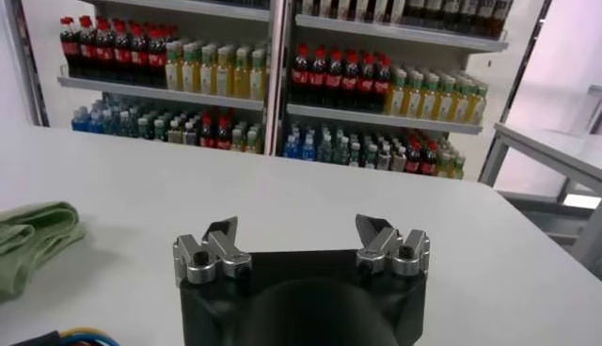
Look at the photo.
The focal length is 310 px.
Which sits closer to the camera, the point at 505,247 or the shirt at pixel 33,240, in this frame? Weighing the point at 505,247 against the shirt at pixel 33,240 for camera distance, the nearer is the shirt at pixel 33,240.
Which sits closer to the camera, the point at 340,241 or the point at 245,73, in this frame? Weighing the point at 340,241 against the point at 245,73 for camera distance, the nearer is the point at 340,241.
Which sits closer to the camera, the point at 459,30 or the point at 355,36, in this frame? Weighing the point at 459,30 against the point at 355,36 for camera distance, the nearer is the point at 459,30.
